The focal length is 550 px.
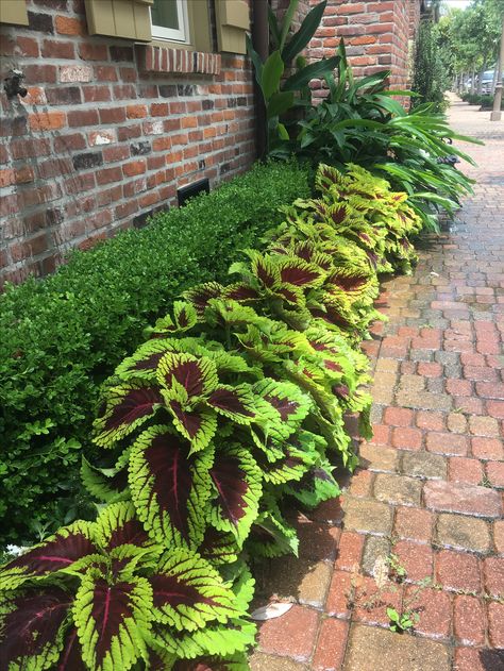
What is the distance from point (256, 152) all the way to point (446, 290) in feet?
7.01

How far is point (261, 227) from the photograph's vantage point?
339 centimetres

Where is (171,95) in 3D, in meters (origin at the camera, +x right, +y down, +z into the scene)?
(-0.49, -1.47, 3.36)

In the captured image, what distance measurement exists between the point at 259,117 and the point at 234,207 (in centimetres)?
218

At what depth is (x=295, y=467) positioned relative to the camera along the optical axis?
171 cm

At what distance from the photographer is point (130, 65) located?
2887mm

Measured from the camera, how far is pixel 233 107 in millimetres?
4402

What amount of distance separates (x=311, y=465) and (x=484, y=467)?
890mm

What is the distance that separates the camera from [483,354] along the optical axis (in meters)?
3.27

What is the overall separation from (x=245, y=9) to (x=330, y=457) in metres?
3.54

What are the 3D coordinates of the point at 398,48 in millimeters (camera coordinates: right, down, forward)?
(1644, -3229, 6156)

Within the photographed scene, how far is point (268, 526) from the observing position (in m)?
1.70

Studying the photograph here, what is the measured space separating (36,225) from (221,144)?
2.25 metres

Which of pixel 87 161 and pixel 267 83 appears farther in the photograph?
pixel 267 83

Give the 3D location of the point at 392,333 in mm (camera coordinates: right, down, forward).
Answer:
(933, -14, 3625)

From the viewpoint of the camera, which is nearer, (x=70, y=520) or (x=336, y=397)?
(x=70, y=520)

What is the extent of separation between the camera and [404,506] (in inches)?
82.7

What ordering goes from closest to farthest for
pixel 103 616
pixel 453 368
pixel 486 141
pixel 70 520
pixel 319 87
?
pixel 103 616, pixel 70 520, pixel 453 368, pixel 319 87, pixel 486 141

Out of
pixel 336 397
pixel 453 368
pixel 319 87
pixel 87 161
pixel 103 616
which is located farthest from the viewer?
pixel 319 87

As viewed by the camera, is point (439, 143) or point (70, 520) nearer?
point (70, 520)

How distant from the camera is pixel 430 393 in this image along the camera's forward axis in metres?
2.88

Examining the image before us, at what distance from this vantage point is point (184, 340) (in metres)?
1.91

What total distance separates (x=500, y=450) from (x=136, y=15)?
8.95ft
